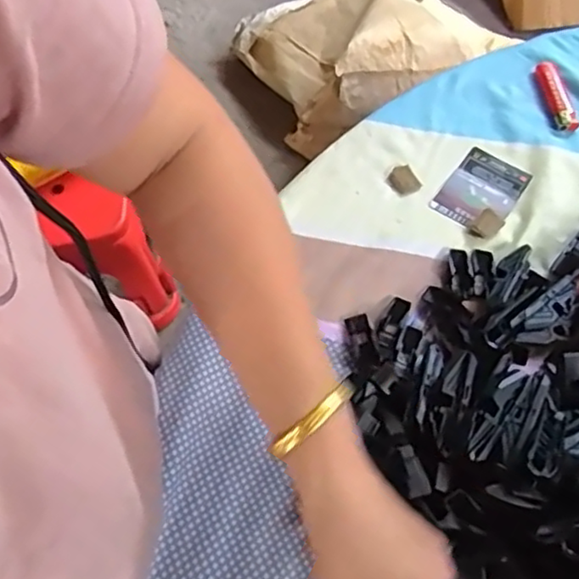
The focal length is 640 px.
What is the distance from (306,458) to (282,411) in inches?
1.07

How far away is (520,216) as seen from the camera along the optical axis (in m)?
0.545

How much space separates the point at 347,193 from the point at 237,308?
0.838ft

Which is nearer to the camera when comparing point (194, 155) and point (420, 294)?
point (194, 155)

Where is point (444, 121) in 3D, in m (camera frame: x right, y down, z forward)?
(0.149, -0.161, 0.600)

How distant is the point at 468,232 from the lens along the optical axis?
0.535 metres

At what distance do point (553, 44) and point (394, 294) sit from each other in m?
0.362

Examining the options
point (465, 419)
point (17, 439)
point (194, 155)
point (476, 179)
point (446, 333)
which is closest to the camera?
point (17, 439)

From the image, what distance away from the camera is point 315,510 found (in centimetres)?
32.6

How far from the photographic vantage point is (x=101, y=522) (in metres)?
0.302

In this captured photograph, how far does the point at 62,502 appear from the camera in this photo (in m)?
0.263

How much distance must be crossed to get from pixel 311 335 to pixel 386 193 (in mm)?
265

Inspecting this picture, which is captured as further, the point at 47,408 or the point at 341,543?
the point at 341,543

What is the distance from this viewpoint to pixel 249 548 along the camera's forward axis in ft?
1.416

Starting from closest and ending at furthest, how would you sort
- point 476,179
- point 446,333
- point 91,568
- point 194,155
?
1. point 91,568
2. point 194,155
3. point 446,333
4. point 476,179

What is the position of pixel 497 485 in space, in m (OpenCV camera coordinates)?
(0.134, 0.125, 0.413)

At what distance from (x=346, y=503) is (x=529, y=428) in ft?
0.573

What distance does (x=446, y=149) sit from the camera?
0.585 m

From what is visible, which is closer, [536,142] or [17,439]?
[17,439]

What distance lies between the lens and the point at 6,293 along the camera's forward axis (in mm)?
212

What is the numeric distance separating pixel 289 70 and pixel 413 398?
1316 mm

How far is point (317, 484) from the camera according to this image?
1.061 feet

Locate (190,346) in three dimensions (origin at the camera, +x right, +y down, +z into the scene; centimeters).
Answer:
(-7.0, 4.1, 46.9)
